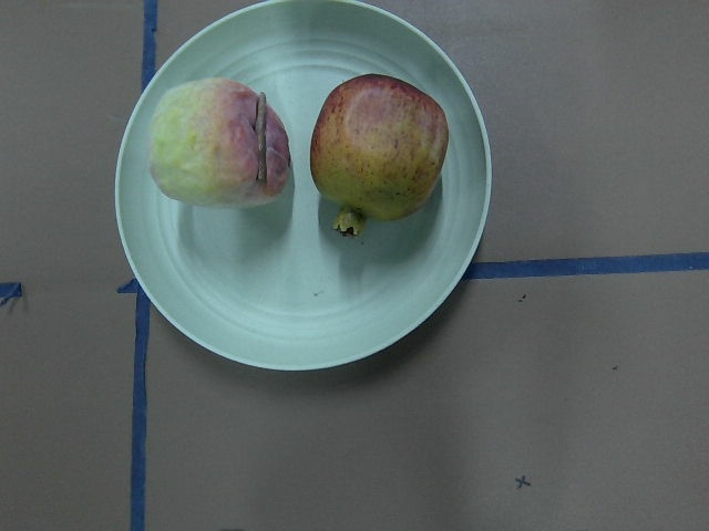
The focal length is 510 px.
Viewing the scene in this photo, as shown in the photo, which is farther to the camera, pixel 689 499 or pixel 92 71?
pixel 92 71

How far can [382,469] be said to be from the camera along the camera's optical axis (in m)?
0.311

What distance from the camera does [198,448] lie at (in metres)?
0.327

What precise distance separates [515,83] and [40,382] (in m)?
0.371

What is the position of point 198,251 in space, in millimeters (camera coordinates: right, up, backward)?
(-102, 8, -332)

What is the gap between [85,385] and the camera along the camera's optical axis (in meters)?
0.341

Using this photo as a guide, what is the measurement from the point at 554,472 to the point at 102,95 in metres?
0.387

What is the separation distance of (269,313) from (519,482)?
0.591ft

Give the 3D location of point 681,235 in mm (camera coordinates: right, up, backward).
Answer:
(194, 17, -304)

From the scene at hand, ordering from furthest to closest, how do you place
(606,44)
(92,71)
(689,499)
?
(92,71), (606,44), (689,499)

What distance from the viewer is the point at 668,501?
290mm

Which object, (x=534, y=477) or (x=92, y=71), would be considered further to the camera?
(x=92, y=71)

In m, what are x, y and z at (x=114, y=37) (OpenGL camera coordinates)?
(-0.173, 0.163, -0.366)

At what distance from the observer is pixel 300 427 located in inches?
12.61

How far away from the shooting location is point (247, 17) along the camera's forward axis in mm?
322

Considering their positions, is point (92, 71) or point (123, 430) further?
point (92, 71)

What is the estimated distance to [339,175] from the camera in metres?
0.263

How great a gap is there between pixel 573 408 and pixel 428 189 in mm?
157

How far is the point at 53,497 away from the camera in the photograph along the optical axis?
335mm

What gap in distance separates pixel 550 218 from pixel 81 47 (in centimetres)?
34.7

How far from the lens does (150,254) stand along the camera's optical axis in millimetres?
321

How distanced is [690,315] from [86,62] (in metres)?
0.432

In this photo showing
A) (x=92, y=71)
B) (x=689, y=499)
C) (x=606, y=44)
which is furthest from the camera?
(x=92, y=71)
